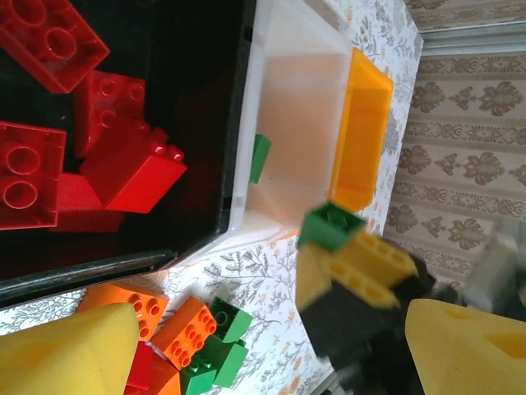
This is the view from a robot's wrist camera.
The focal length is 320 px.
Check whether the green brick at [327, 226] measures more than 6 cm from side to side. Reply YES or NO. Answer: NO
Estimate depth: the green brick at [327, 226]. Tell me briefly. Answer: Close to 19.7 cm.
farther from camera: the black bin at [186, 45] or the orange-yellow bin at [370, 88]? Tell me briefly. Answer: The orange-yellow bin lies farther out.
